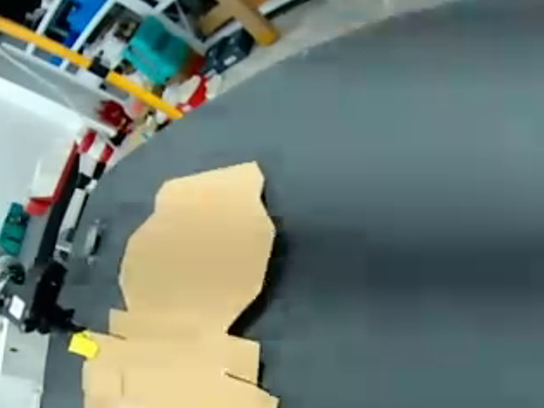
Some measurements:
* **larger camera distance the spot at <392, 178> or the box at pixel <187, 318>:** the box at pixel <187, 318>
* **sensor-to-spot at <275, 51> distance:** 230.4 cm
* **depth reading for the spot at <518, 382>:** 16.6 cm
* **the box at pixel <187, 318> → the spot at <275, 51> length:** 224.8 cm
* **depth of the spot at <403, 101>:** 34.2 cm
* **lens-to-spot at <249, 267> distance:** 36.4 cm
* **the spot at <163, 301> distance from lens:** 44.2 cm
